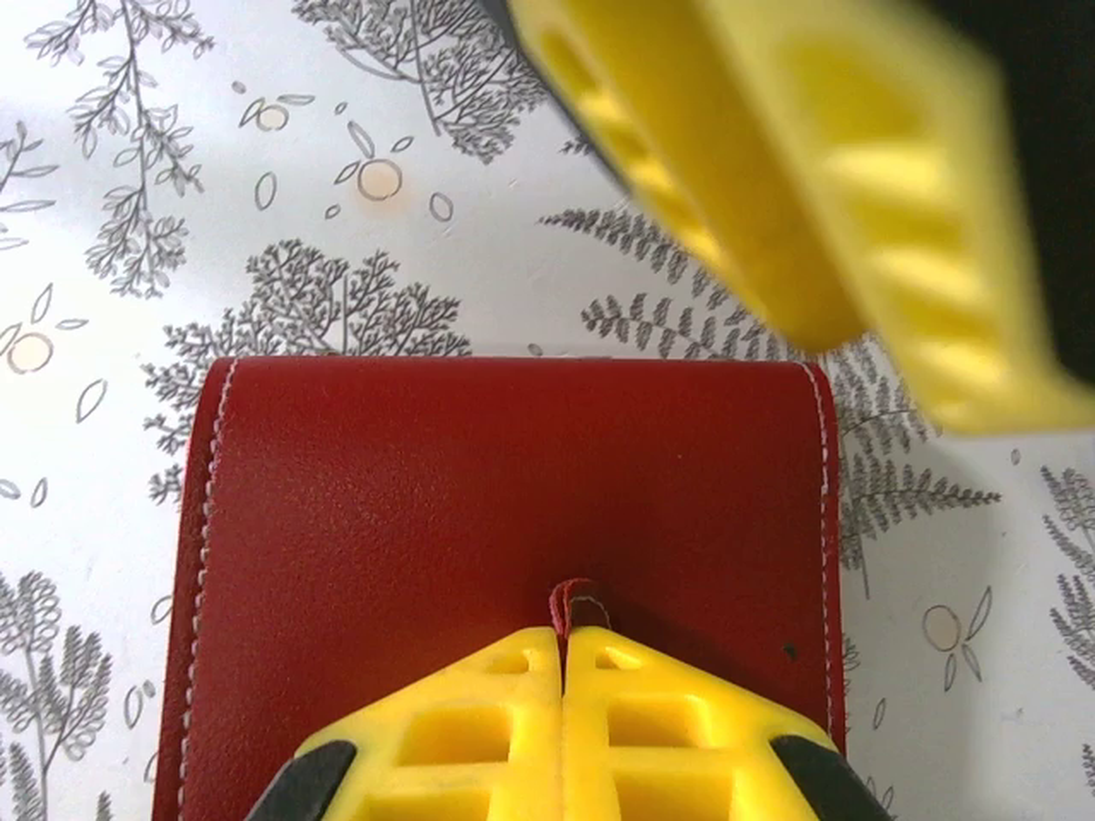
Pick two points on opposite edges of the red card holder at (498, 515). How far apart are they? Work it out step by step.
Actual size ≈ 10.3 cm
Edges: (175, 590), (838, 575)
Apparent size = √((838 − 175)² + (590 − 575)²) = 663 px
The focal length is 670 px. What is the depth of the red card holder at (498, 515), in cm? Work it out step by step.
Distance from the camera = focal length × actual size / apparent size = 670 × 10.3 / 663 = 10.4 cm
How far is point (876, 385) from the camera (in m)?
0.141
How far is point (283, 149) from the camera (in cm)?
13.6
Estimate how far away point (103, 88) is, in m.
0.134
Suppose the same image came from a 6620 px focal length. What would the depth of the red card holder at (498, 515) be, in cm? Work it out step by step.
Distance from the camera = focal length × actual size / apparent size = 6620 × 10.3 / 663 = 102.8 cm
